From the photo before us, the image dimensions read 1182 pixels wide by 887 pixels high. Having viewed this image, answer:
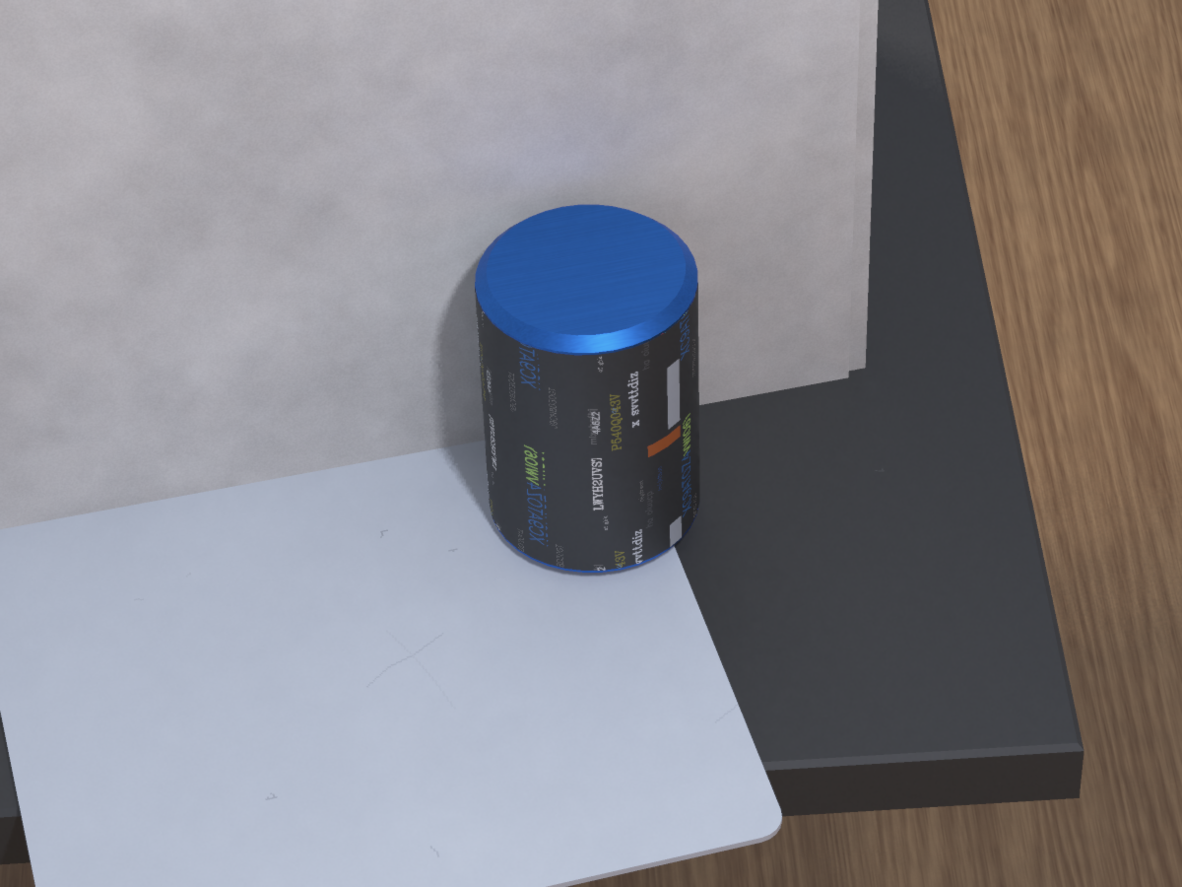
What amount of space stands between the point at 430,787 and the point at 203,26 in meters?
0.256

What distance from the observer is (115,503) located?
4.136 ft

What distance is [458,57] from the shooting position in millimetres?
1163

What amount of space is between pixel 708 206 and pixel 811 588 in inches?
5.36

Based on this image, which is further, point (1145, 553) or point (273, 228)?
point (1145, 553)

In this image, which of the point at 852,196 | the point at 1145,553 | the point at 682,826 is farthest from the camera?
the point at 1145,553

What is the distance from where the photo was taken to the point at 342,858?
1.144m

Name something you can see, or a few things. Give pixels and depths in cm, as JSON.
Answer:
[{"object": "can", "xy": [590, 386], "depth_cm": 116.7}]

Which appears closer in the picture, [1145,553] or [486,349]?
[486,349]

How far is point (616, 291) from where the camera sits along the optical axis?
117.2cm

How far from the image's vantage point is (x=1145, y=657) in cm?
235.0

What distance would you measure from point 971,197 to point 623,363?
1564mm

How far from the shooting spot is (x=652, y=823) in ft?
3.777

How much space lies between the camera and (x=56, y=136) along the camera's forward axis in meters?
1.147

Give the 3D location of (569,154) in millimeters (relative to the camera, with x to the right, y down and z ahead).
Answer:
(-7, -97, 1202)

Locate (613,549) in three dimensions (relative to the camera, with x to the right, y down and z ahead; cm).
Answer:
(0.8, 3.6, 122.0)

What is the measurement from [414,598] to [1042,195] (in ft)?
5.051

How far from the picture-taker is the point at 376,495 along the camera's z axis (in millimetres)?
1263
